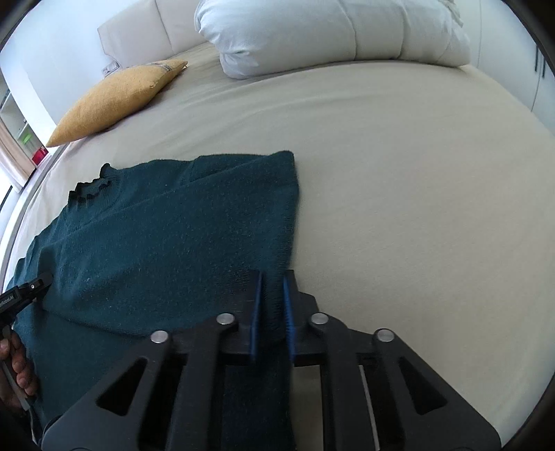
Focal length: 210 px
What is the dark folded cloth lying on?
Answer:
The dark folded cloth is lying on the bed.
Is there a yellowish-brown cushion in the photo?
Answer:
Yes, there is a yellowish-brown cushion near the top left.
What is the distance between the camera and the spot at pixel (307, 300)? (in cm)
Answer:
9.5
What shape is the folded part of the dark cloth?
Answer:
It is roughly rectangular with rounded corners.
